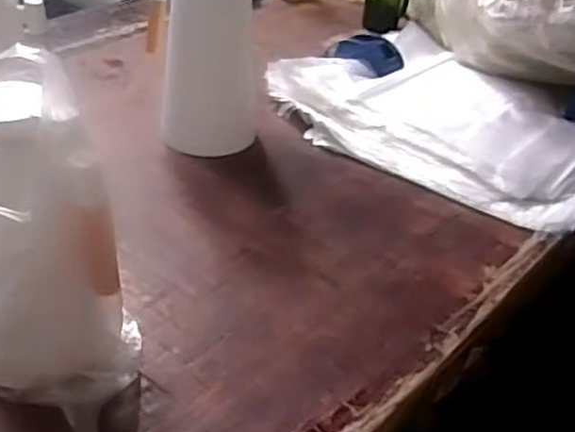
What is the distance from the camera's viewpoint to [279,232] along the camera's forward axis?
855 millimetres

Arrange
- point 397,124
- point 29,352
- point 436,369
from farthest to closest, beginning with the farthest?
point 397,124
point 436,369
point 29,352

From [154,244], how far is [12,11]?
12.48 inches

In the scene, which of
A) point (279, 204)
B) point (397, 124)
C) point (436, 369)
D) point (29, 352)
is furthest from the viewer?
point (397, 124)

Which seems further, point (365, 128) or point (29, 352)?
point (365, 128)

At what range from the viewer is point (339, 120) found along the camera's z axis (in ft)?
3.406

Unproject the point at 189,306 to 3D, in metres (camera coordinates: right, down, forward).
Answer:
(-0.095, 0.087, 0.729)

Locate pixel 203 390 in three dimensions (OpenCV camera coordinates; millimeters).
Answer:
(-73, 149, 648)

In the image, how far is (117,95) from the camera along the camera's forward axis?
1103mm

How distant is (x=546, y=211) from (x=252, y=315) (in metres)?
0.404

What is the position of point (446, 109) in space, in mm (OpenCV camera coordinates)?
(219, -149, 1084)

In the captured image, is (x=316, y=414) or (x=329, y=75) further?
(x=329, y=75)

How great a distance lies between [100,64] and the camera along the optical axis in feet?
3.909

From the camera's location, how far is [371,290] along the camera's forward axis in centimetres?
78.4

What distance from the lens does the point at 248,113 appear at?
3.260 ft

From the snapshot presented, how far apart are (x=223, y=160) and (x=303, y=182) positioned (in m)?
0.112

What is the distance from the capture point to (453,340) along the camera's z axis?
736 mm

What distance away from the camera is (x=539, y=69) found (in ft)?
3.879

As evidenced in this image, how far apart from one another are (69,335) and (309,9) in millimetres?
1015

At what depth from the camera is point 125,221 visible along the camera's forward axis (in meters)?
0.852

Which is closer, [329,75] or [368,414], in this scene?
[368,414]

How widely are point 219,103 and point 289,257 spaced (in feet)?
0.845

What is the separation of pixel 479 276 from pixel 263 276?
0.743ft
